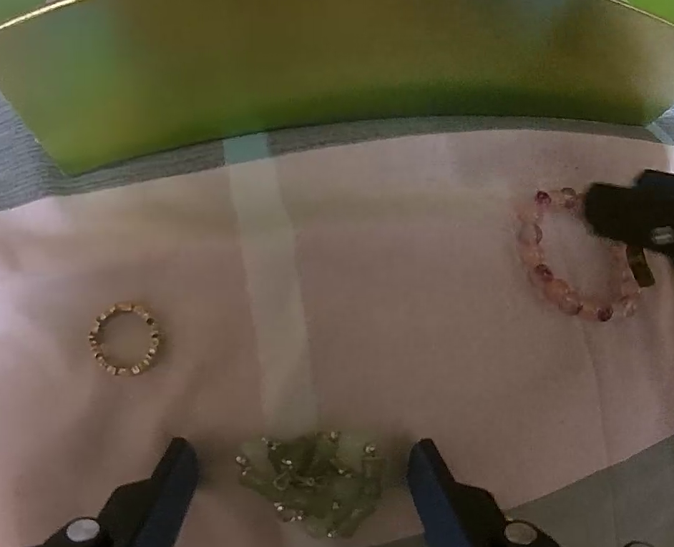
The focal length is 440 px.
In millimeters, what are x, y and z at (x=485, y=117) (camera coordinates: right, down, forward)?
(59, -63, 162)

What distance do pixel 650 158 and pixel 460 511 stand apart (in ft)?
0.64

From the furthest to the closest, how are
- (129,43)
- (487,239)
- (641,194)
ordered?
(487,239) > (641,194) > (129,43)

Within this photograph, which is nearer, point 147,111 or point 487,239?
point 147,111

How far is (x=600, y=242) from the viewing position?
0.502ft

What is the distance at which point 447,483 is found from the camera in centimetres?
8.9

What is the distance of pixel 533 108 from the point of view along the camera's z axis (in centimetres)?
16.1

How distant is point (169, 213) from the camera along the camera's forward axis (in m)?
0.13

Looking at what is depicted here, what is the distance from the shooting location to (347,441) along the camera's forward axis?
11.8cm

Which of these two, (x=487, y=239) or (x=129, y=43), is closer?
(x=129, y=43)

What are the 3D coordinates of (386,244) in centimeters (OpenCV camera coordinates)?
(1.6, -0.9, 13.8)

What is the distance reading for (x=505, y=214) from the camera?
148 millimetres

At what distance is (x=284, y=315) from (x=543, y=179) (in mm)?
112

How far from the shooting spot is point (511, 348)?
0.439 ft

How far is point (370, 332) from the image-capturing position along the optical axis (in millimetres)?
129

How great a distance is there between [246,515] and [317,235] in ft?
0.28
